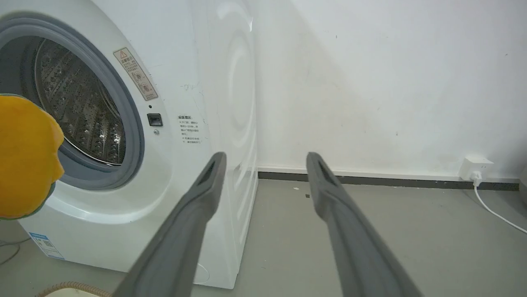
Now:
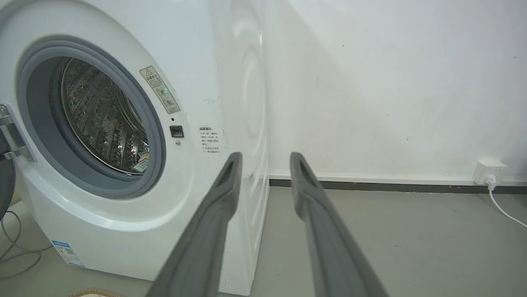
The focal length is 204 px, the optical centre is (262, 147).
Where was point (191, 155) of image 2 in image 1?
[171, 145]
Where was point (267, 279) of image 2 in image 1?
[252, 272]
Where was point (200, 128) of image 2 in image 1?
[179, 117]
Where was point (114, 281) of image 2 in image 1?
[95, 274]
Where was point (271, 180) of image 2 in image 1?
[260, 173]
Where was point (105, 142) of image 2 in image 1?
[86, 131]
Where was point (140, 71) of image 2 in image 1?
[114, 53]
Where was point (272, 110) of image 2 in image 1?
[262, 102]
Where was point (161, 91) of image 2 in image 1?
[137, 76]
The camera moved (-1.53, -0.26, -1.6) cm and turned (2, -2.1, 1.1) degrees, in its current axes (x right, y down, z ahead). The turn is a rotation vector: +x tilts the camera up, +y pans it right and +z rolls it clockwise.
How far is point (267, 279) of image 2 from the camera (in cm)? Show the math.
Same point in image 1: (252, 272)
Lens distortion: small
Without the rotation = (252, 272) rotated by (-2, 2.1, -1.1) degrees = (262, 282)
Parallax in x = 262 - 267 = -5 px, too small to triangulate
Depth ≈ 58.9 cm
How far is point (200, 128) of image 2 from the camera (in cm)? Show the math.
Same point in image 1: (179, 117)
Lens distortion: small
Without the rotation = (179, 117) rotated by (-2, 2.1, -1.1) degrees = (187, 126)
Parallax in x = 187 - 200 = -13 px
Pixels from centre = 187 - 262 = -75 px
Depth = (focal length × move right - pixels from centre × move ahead) / parallax = (204 × (-1.53) - (-75) × (-1.6)) / (-13) = (-312.12 - 120) / (-13) = -432.12 / (-13) = 33.2 cm
